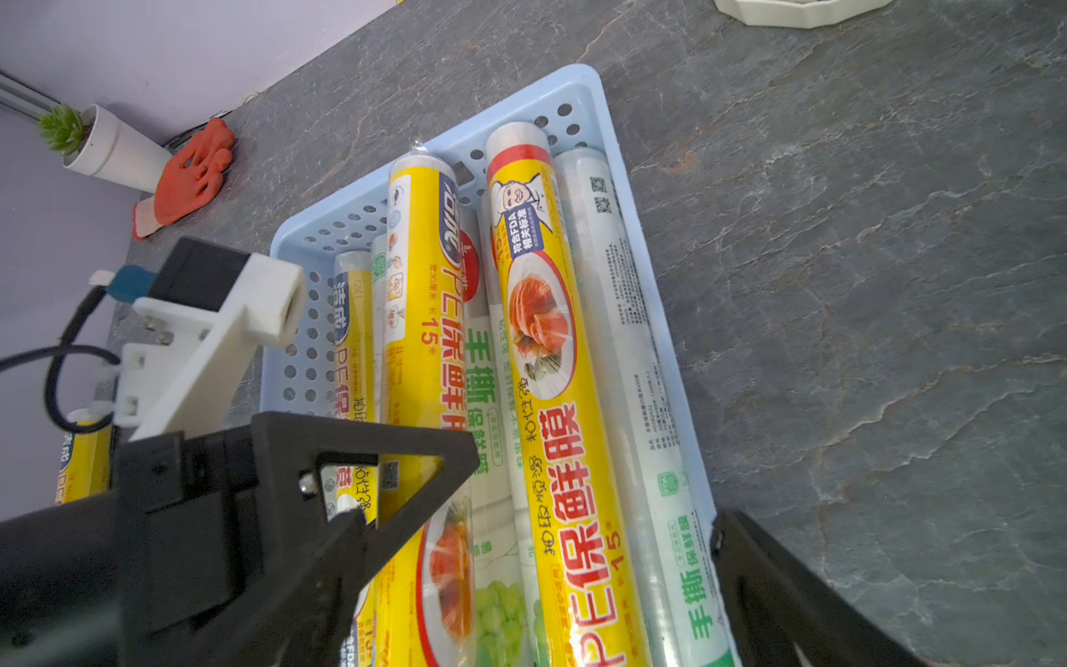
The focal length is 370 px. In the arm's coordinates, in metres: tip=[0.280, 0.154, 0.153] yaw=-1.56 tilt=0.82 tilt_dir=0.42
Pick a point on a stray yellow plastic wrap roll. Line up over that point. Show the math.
Stray yellow plastic wrap roll: at (594, 623)
Going straight down, the gripper lands at: (599, 502)
Offset right in the image ≈ -0.002 m
Offset up in the image ≈ -0.039 m
Image right, in the arm's axes = (cos(yaw), sin(yaw)) = (cos(-1.56), sin(-1.56)) = (0.011, -1.000)
Image up, in the arm's axes = (-sin(yaw), cos(yaw)) = (1.000, 0.011)
Move = offset right × image right + offset up × image up = -0.002 × (0.011, -1.000) + (-0.039) × (1.000, 0.011) = (-0.039, 0.002) m
Goal = tip + move = (0.280, 0.154) + (-0.039, 0.002) = (0.241, 0.156) m
Distance to move = √((-0.039)² + 0.002²) = 0.039 m
Lined up before moving (within 0.02 m)? 0.039 ≥ 0.02, so no
